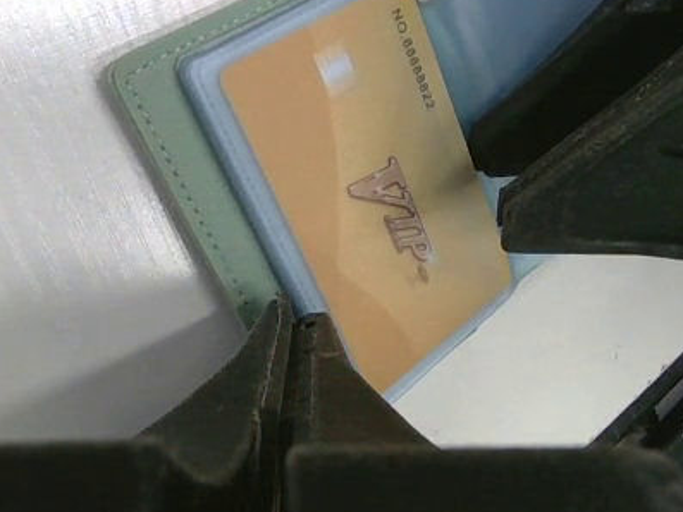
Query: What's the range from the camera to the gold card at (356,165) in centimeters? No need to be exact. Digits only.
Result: 15
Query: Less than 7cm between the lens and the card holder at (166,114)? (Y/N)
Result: N
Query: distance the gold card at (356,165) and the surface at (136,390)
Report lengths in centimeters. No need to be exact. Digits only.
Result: 7
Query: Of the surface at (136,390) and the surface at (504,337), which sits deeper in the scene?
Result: surface at (504,337)
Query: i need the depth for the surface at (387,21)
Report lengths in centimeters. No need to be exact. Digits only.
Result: 15
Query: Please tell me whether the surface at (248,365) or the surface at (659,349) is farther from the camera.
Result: surface at (659,349)
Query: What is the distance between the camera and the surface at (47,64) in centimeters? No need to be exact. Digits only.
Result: 12
